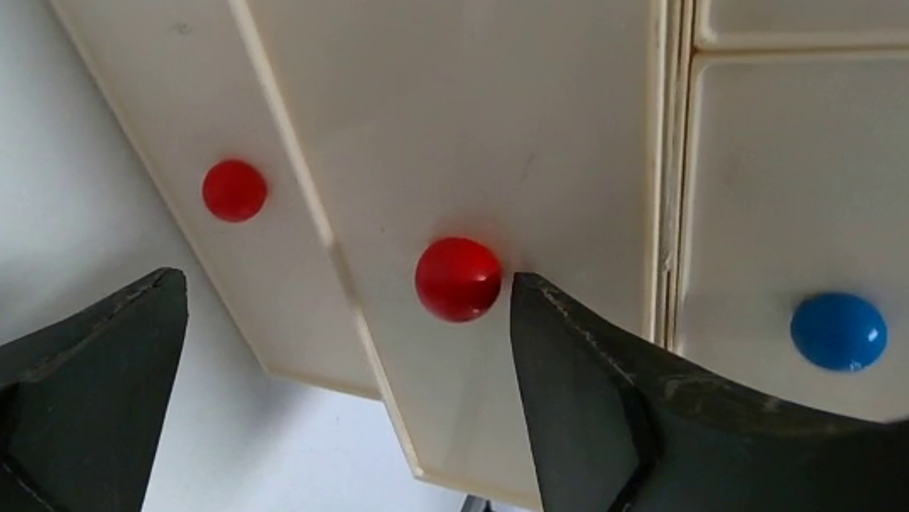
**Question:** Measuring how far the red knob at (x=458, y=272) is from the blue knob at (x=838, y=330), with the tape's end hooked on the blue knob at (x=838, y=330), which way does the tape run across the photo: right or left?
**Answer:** Left

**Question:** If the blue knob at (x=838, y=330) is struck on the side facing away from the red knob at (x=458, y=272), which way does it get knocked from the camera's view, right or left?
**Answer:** Left

